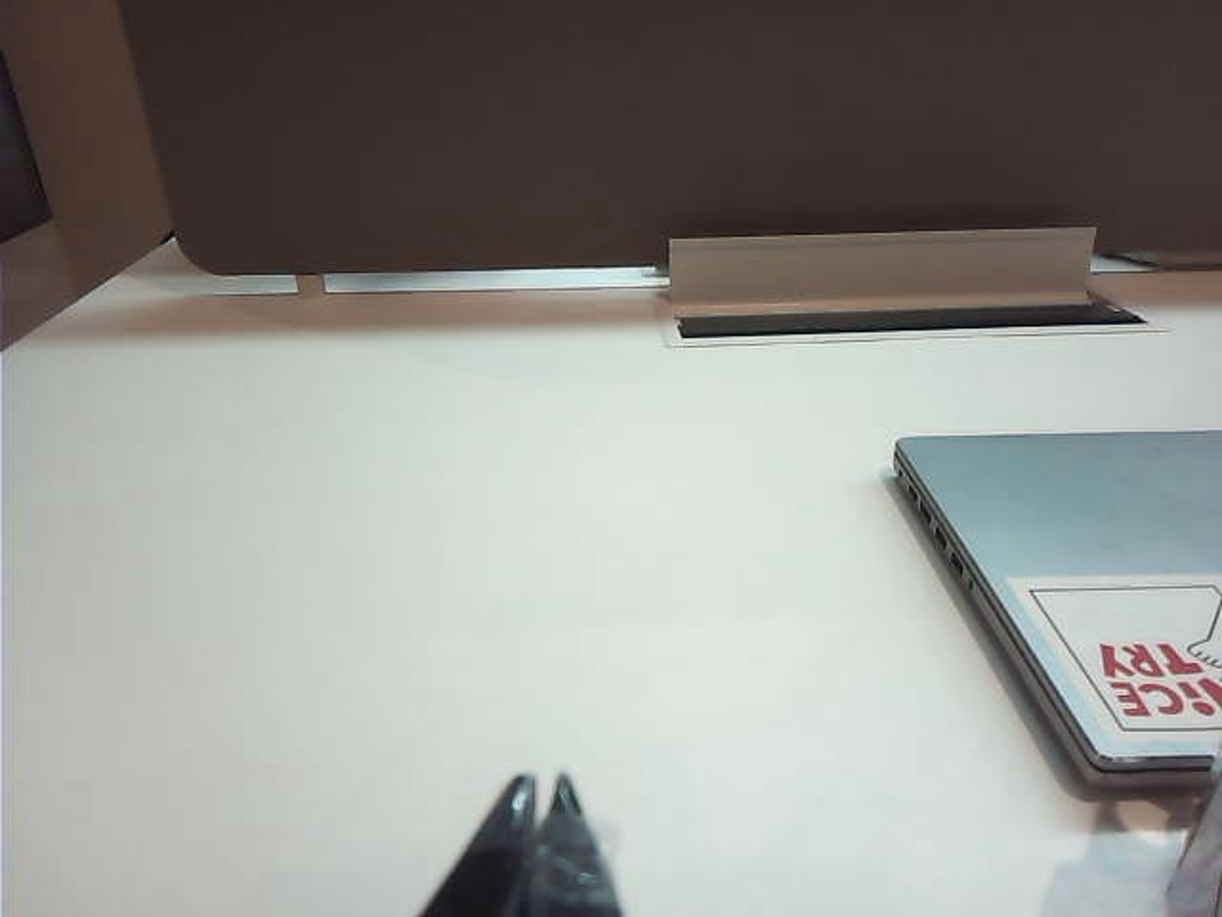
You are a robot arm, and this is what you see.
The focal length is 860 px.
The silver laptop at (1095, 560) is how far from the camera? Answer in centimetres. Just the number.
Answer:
37.2
